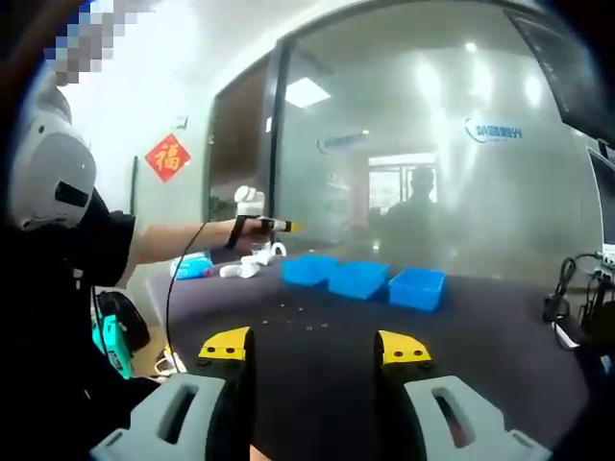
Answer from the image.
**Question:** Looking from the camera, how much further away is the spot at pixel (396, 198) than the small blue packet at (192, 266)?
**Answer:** 14.3 cm

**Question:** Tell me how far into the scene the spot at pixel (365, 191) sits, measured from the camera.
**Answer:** 77.2 cm

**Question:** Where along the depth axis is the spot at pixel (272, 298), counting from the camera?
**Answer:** 45.7 cm

